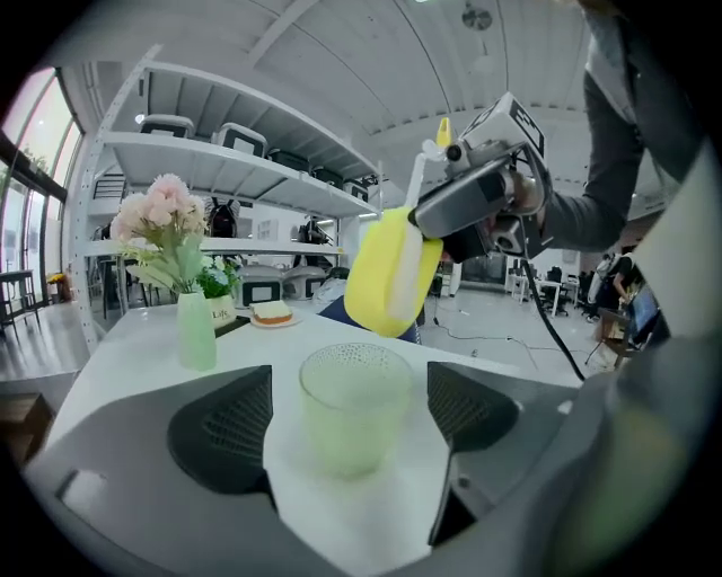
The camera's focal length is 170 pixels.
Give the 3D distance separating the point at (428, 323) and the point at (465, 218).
Just about 2770 mm.
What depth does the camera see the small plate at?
About 400 mm from the camera.
